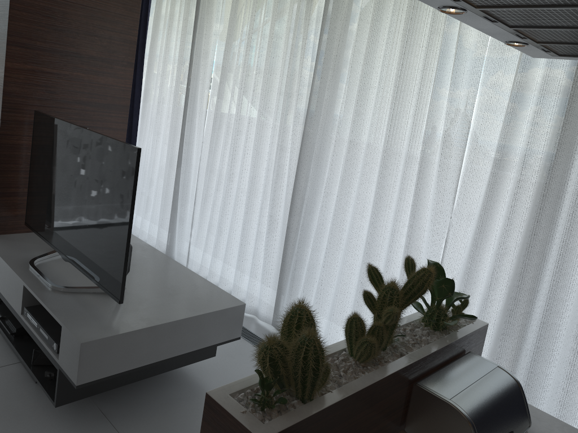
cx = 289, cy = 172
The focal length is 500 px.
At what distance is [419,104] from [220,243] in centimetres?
196

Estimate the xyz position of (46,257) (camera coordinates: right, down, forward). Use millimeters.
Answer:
(-1355, 476, 2780)

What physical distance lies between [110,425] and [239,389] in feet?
5.14

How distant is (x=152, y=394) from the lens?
255cm

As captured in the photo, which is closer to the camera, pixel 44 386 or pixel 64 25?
pixel 44 386

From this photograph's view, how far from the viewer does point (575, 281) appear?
2173 millimetres

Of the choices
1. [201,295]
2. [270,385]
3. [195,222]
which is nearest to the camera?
[270,385]

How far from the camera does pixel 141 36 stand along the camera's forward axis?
453cm

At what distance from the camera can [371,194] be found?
292 centimetres

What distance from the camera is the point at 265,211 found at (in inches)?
139

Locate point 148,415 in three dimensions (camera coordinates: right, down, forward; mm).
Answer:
(-675, 1170, 2391)

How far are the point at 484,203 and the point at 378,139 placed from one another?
0.74m

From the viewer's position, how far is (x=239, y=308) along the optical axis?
8.52 feet

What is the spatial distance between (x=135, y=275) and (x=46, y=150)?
867 mm

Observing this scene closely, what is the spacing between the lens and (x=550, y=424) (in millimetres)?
1499

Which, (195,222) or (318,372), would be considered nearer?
(318,372)

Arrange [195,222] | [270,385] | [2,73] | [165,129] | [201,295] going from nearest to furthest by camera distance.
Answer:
1. [270,385]
2. [201,295]
3. [2,73]
4. [195,222]
5. [165,129]

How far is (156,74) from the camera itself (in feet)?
15.1

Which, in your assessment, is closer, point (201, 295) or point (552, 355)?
point (552, 355)

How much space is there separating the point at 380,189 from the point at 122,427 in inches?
68.4

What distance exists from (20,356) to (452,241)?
224cm

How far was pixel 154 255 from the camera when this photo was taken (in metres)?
3.11

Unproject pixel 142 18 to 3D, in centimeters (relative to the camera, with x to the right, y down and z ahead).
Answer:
(-132, -139, 450)
